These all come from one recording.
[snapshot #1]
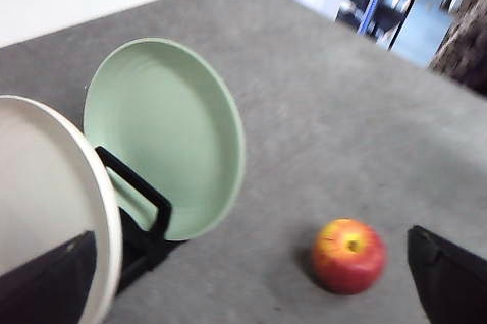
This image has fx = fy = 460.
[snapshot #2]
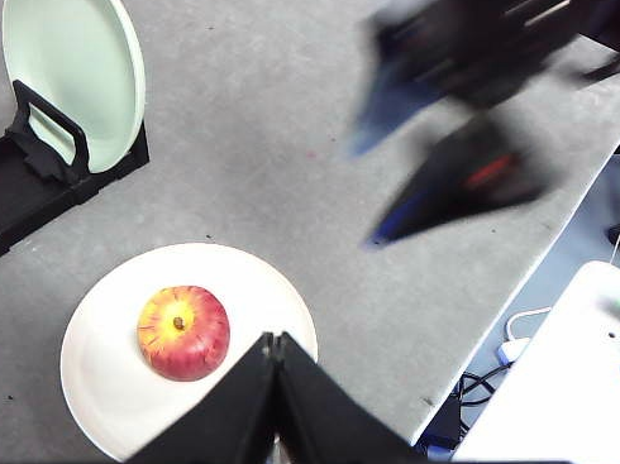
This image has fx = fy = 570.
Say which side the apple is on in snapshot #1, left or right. right
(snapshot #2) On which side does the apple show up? left
